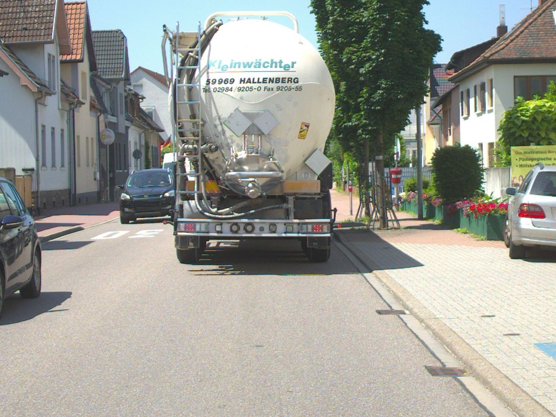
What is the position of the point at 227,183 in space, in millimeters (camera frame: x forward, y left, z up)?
(20416, 744, 369)

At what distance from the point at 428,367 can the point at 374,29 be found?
20451 millimetres

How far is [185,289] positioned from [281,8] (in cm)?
494

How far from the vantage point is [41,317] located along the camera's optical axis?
15001 mm

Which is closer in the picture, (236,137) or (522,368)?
(522,368)

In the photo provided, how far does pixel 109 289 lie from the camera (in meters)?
18.2

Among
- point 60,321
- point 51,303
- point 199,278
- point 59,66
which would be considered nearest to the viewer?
point 60,321

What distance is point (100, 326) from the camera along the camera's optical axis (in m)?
13.9

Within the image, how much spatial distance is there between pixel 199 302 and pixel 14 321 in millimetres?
2298

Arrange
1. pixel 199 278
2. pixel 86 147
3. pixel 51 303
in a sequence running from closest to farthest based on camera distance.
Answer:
pixel 51 303 < pixel 199 278 < pixel 86 147

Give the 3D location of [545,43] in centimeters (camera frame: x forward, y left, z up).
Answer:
(5959, -1149, 703)

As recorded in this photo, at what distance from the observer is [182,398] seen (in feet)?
31.0

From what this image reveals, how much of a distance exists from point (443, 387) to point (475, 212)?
18996 mm

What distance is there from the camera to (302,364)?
1131cm

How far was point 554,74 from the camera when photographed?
195ft

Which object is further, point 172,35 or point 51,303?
point 172,35

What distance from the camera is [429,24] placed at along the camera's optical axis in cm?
3081

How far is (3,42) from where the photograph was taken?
4997cm

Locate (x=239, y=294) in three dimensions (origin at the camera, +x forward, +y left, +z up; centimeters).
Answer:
(1727, 48, -106)

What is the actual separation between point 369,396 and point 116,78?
64907 millimetres

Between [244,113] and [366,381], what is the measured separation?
9922 mm

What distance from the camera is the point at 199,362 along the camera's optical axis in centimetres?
1125

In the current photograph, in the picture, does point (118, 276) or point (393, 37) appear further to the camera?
point (393, 37)
